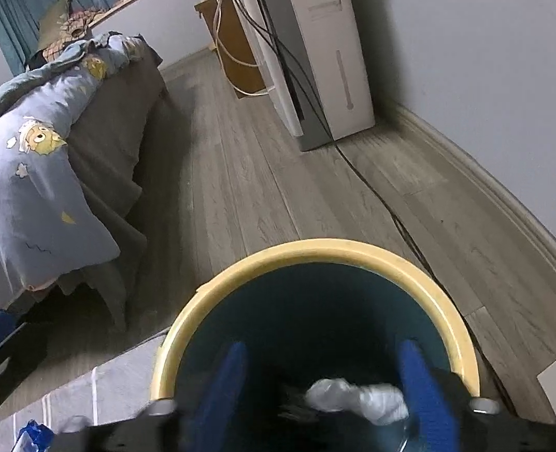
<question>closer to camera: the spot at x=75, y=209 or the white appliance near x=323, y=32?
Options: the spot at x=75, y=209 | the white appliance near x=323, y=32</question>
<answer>the spot at x=75, y=209</answer>
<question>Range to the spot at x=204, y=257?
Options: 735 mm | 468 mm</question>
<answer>735 mm</answer>
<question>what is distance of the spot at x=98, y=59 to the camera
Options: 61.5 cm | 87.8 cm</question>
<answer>87.8 cm</answer>
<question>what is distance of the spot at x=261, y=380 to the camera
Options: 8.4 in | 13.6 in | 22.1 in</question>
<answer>13.6 in</answer>
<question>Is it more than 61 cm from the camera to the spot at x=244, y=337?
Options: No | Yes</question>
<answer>No</answer>
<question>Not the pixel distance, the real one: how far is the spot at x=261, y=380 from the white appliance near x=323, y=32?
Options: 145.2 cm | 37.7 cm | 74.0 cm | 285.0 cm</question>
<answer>74.0 cm</answer>
